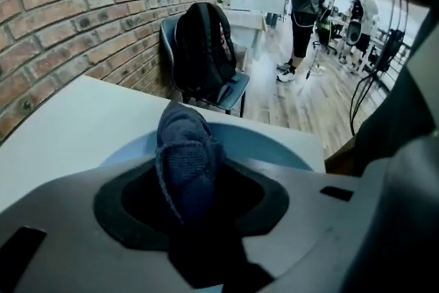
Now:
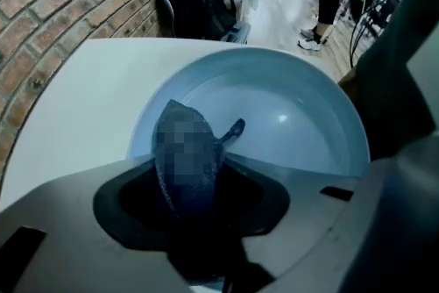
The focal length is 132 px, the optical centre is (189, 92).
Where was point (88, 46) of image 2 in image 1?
[80, 83]
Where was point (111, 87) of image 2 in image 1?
[83, 135]
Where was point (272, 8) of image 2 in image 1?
[274, 59]
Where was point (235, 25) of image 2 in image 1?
[233, 77]
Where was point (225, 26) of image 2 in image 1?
[224, 77]
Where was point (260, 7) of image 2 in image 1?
[262, 58]
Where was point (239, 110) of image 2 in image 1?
hidden
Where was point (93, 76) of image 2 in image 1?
[72, 117]
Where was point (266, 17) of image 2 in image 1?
[268, 67]
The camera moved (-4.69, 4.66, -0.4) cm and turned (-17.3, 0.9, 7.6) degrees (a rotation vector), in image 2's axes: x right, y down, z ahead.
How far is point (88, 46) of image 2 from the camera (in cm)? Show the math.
Match in image 1: (80, 83)
Lens distortion: too large to triangulate
Depth by eye ≈ 30.0 cm
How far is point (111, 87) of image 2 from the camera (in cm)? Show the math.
Match in image 1: (83, 135)
Lens distortion: too large to triangulate
Depth by eye ≈ 20.5 cm
